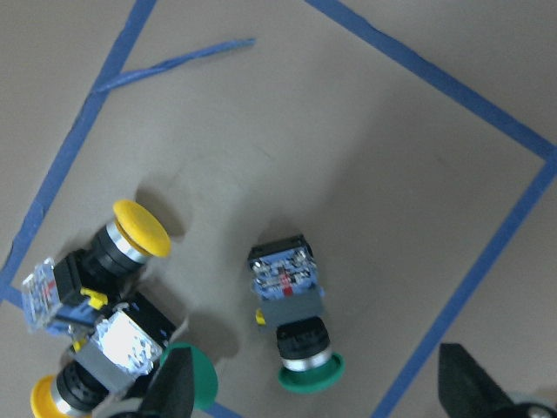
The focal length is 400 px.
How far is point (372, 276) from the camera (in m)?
0.244
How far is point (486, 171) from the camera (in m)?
0.233
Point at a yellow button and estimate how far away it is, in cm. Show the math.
Position in the image: (140, 226)
Edge pixels: (115, 203), (167, 255)
Apparent span = √((167 - 115)² + (255 - 203)²) = 74 px
Physical span ≈ 3.8 cm
Distance = focal length · physical span / apparent span = 400 · 3.8 / 74 = 20.5 cm
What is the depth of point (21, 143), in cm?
23.2
